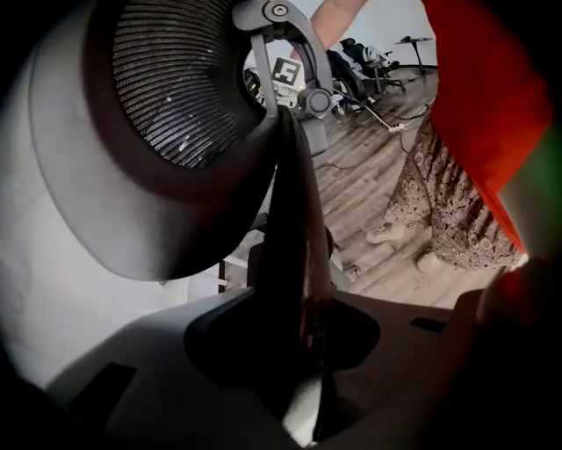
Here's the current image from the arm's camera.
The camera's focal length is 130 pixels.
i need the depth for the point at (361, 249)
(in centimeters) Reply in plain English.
Looks like 87.4 cm.

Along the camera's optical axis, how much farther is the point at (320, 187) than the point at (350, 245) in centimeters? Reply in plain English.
That's about 45.5 cm.

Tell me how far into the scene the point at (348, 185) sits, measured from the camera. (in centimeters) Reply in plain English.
That's 118.0 cm.

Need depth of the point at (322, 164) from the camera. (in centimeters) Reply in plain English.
About 153.8 cm from the camera.

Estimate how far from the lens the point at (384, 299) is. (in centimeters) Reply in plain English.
Roughly 63.8 cm.

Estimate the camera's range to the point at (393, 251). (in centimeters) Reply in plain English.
Its depth is about 71.7 cm.

